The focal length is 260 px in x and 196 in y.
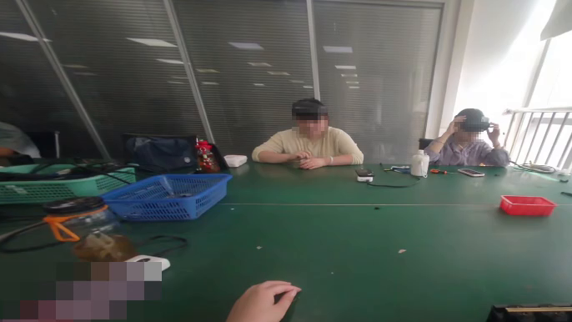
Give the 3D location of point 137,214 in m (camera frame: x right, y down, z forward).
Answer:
(-0.397, 0.212, 0.902)

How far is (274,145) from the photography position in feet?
5.88

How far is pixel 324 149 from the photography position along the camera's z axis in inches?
69.48

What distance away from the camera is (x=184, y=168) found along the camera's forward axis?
1583 millimetres

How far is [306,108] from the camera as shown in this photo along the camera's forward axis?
1660 millimetres

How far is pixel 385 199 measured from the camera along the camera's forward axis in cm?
90.8

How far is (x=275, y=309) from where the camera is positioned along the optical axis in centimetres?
34.9

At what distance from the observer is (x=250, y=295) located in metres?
0.38

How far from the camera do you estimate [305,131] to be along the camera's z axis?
5.698 ft

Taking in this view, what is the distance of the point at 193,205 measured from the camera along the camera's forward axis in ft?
2.82
